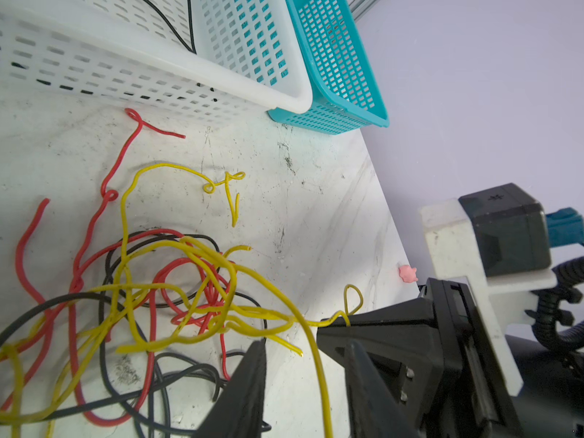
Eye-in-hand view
The distance from the camera to the point at 214,233 comes out to 0.242 m.
Of the point at 350,172 and the point at 388,49, the lower depth value goes to the point at 350,172.
The distance from the camera to the point at 223,212 comes out to 0.256 m.
The point at 449,275 appears at a camera distance of 0.113 m.
From the viewpoint of this photo, the point at 53,234 is 0.163 m away.
Measured from the camera, the point at 69,184 is 0.177 m away.
